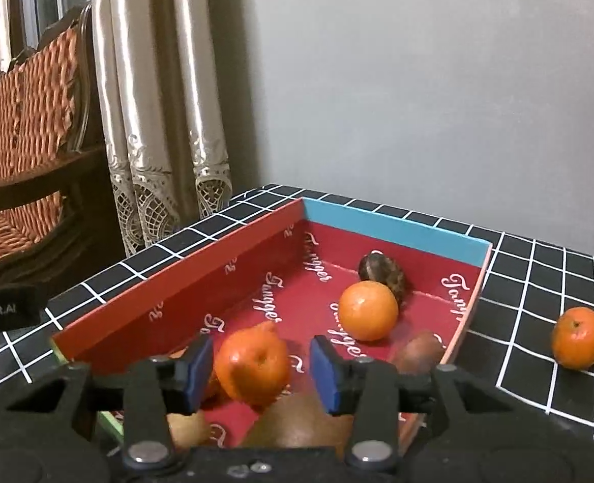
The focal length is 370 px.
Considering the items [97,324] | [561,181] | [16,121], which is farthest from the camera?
[16,121]

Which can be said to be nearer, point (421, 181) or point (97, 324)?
point (97, 324)

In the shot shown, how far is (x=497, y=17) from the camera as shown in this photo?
326mm

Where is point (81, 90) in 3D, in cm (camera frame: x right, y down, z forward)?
(-41.9, -30.4, 61.4)

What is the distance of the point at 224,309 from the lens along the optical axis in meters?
0.272

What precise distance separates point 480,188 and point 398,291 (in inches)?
9.37

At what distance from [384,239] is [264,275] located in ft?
0.329

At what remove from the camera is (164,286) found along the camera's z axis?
0.733 ft

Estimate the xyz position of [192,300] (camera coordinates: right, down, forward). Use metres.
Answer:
(-0.070, 0.039, 0.246)

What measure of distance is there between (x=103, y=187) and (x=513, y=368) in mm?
698

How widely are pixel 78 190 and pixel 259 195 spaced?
0.379 m

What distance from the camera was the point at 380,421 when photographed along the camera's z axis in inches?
2.58

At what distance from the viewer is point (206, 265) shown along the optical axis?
0.823 ft

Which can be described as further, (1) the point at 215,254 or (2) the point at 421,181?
(2) the point at 421,181

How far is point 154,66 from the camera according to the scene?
49.5cm

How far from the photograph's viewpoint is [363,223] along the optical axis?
0.987 ft

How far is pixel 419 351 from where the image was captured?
0.635 feet

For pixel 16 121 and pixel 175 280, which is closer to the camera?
pixel 175 280

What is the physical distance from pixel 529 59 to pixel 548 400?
345 millimetres

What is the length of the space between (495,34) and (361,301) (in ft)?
1.130

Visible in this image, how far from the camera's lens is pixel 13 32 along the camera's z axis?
1.179 meters

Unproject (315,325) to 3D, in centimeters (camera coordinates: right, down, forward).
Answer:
(1.3, 5.9, 25.9)

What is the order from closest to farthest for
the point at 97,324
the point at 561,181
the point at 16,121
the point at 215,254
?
the point at 97,324 < the point at 215,254 < the point at 561,181 < the point at 16,121
